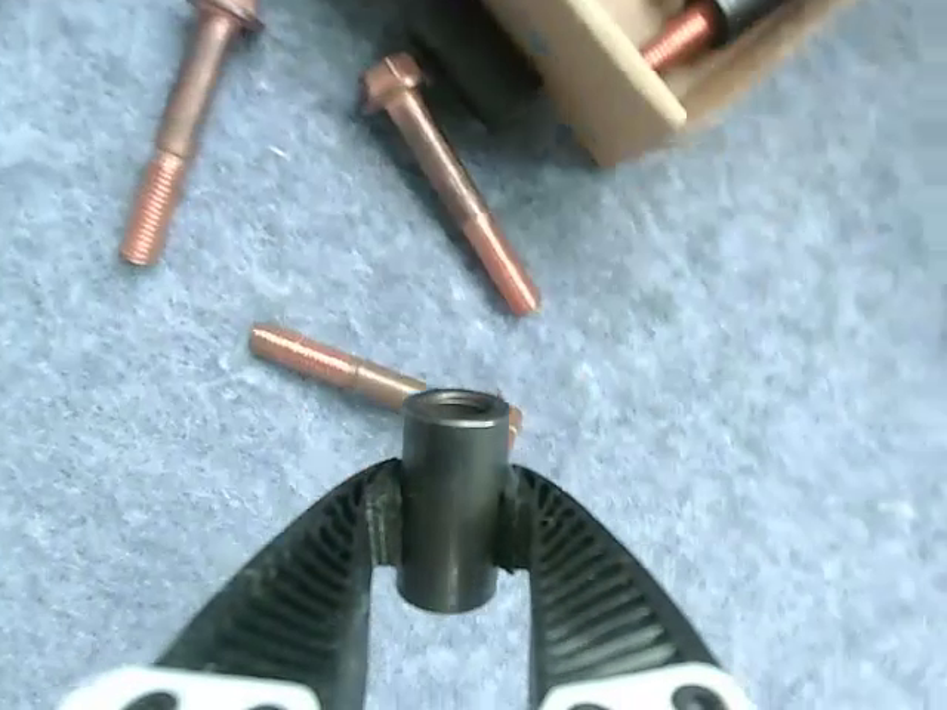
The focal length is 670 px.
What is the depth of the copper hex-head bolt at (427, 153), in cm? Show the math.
Actual size ≈ 6.7 cm
Opposite edges: (379, 62), (506, 303)
Apparent size = √((506 - 379)² + (303 - 62)²) = 272 px
Depth = focal length · actual size / apparent size = 670 · 6.7 / 272 = 16.5 cm
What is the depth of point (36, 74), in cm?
16.7
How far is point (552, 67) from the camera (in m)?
0.158
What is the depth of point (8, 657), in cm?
18.1
